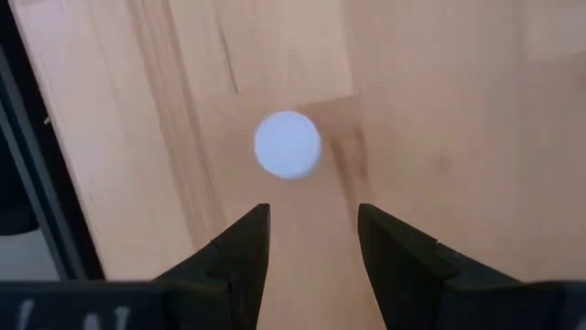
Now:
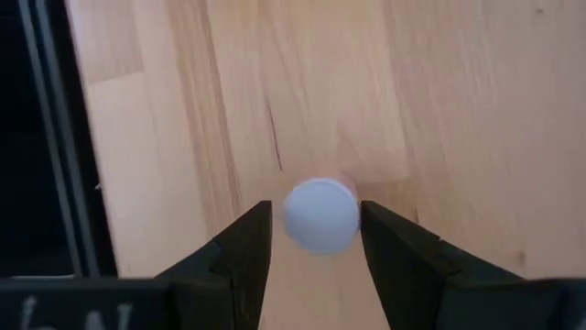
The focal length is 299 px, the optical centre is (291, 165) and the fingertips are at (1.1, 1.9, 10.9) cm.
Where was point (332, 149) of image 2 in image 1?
[284, 71]
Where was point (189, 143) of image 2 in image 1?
[143, 71]
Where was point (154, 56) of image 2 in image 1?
out of view
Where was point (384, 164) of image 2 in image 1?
[330, 84]
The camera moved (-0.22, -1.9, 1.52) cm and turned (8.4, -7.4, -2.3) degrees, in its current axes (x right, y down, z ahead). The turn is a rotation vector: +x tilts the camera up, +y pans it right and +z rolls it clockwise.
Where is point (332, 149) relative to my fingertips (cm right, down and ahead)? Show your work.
Same point in image 1: (284, 71)
Lens distortion: small
With the camera's turn undone = (284, 71) rotated by (-8.4, 7.4, 2.3) degrees = (325, 118)
Disparity in y = 118 - 149 = -31 px
Pixels from centre = 118 - 165 = -47 px
Depth = (focal length * move down - pixels from centre * move ahead) / disparity = (299 * (-1.9) - (-47) * 1.52) / (-31) = (-568.1 - (-71.44)) / (-31) = -496.66 / (-31) = 16.0 cm
Right of the camera = (x - centre x) * depth / focal length = (332 - 291) * 16.0 / 299 = 2.2 cm
Down from the camera = (y - centre y) * depth / focal length = (149 - 165) * 16.0 / 299 = -0.9 cm
Offset = (right, down, depth) - fingertips = (2.2, -0.9, 16.0) - (1.1, 1.9, 10.9) = (1.1, -2.8, 5.1) cm
Would the fingertips close on that exact spot? no
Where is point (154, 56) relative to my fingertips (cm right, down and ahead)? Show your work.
Same point in image 1: out of view, so can't triangulate
Estimated depth ≈ 16.9 cm
Right of the camera ≈ -7.8 cm
Down from the camera ≈ -6.3 cm
Offset = (right, down, depth) - fingertips = (-7.8, -6.3, 16.9) - (1.1, 1.9, 10.9) = (-8.9, -8.2, 6.0) cm
Would the fingertips close on that exact spot? no
